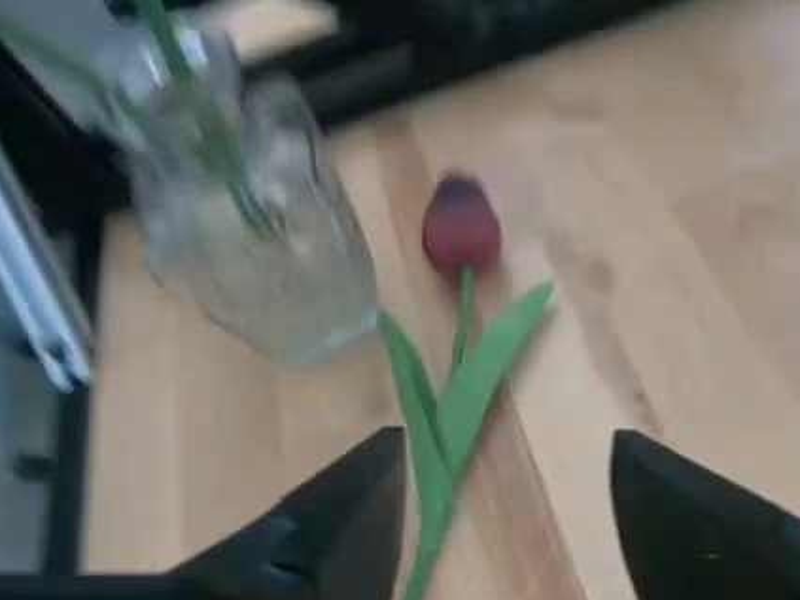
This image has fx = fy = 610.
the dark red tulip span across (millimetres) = 34
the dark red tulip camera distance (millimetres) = 254
